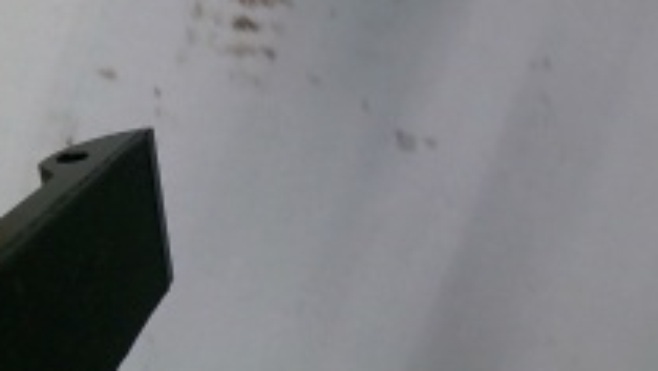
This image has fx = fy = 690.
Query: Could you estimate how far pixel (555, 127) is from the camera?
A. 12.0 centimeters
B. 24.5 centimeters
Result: B
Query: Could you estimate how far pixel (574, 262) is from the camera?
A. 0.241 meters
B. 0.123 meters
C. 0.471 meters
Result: A
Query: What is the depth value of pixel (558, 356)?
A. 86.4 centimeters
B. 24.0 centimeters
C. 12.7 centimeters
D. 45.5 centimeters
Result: B
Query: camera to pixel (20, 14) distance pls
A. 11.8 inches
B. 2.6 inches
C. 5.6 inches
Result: A
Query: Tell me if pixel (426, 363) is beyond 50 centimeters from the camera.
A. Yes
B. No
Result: B
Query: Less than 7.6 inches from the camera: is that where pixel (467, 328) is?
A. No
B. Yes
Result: A
